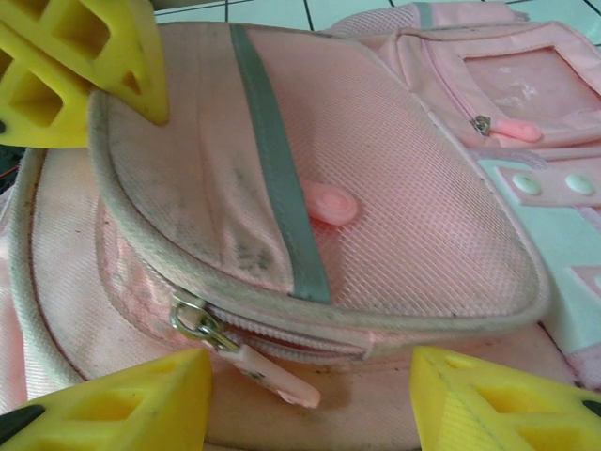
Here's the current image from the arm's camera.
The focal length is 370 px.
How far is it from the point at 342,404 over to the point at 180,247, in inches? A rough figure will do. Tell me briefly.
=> They're about 2 inches apart.
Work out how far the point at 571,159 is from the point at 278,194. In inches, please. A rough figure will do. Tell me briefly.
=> Around 7 inches.
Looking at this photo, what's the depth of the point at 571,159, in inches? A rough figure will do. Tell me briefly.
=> Approximately 8 inches.
